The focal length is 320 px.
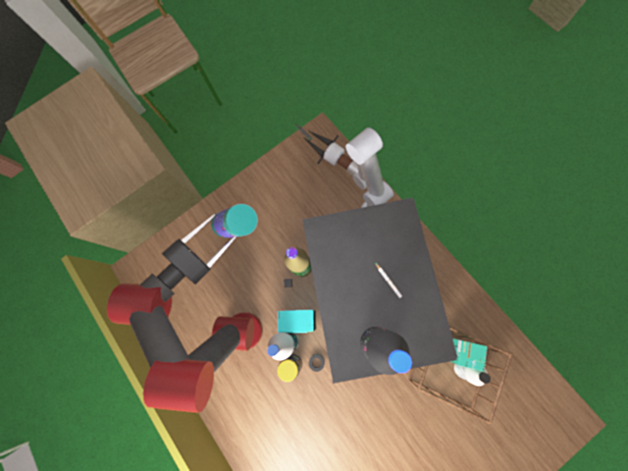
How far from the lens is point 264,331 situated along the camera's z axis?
116.7 centimetres

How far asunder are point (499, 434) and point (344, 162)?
1.04 metres

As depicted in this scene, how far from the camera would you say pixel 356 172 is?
1188 mm

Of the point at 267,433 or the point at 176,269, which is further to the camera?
the point at 267,433

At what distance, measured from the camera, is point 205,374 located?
0.69 metres

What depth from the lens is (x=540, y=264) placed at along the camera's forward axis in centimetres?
198.4

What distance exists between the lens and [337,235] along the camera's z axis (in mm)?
837

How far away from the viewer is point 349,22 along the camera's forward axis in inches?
97.79

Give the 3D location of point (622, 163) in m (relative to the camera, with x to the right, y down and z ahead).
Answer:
(1.994, -0.466, 2.095)

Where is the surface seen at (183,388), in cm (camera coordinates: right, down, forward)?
(-25.8, 30.2, 64.3)

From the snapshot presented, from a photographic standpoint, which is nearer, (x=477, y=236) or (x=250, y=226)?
(x=250, y=226)

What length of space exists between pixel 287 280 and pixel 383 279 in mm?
460

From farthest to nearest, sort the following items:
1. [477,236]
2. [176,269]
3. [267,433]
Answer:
[477,236], [267,433], [176,269]

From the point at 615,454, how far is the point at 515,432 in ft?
4.27

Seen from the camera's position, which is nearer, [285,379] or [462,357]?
[462,357]

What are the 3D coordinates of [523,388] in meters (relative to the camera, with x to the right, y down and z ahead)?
(0.692, 0.504, 1.072)

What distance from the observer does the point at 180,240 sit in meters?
0.84

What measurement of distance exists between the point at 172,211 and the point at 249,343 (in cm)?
127.2

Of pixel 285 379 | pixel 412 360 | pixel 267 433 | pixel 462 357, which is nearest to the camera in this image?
pixel 412 360

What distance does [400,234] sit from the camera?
82.7 cm

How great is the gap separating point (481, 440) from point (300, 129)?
1.23 m

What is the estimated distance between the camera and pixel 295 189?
128.3 centimetres

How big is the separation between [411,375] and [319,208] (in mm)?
674
